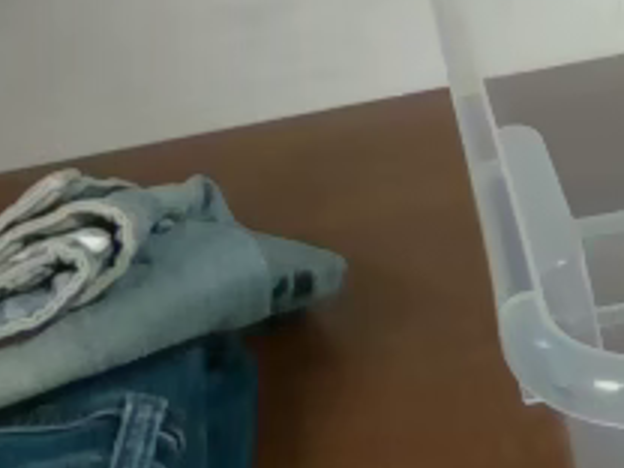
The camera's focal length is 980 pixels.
Find the depth of the point at (64,376). (in metres) Answer in a sentence.

I'd estimate 0.323 m.

How far would I have to move to get from the point at (64,376) to the point at (289,301) in a straight line in metres? Tell me briefly.

Roughly 0.108 m in a straight line.

the depth at the point at (289,301) in metres? Tell me briefly.

About 0.402 m from the camera.

What's the as-the-crow-flies distance from the point at (400,205) to the point at (4,181) in metres? Tell me briefly.

approx 0.284 m

From the camera's point of view, which is nearer: the point at (463,247) or the point at (328,184)? Tell me briefly.

The point at (463,247).

does the point at (439,229) exceed 0.29 m in distance from the camera

yep

Along the camera's viewing axis, how much farther is the point at (4,181) than the point at (400,205) in metres? Tell me briefly.

About 0.144 m.

How far does the point at (439,229) sit from the point at (463,247) in metres? Tell me briefly.

Estimated: 0.022 m.

